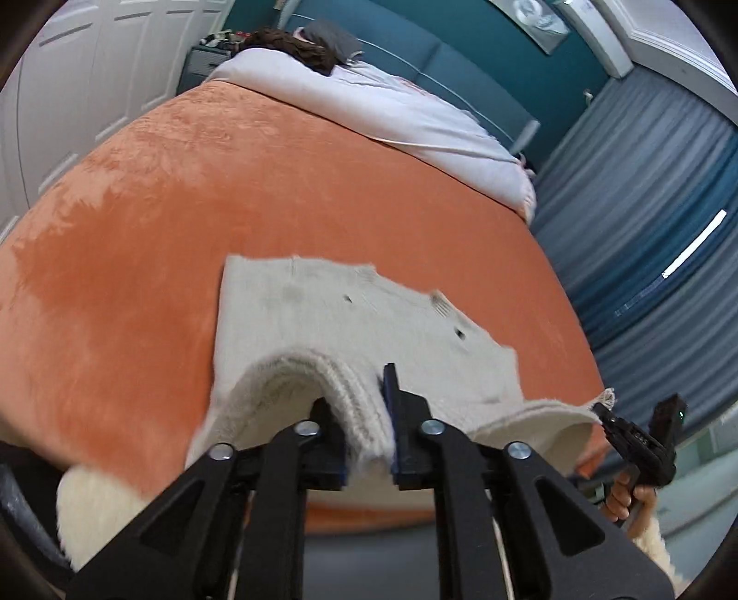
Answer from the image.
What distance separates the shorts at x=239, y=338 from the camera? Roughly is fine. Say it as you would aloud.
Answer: Not in the image.
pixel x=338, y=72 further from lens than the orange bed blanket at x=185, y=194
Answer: Yes.
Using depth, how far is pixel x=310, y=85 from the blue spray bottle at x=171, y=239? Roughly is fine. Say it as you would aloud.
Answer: Not in frame.
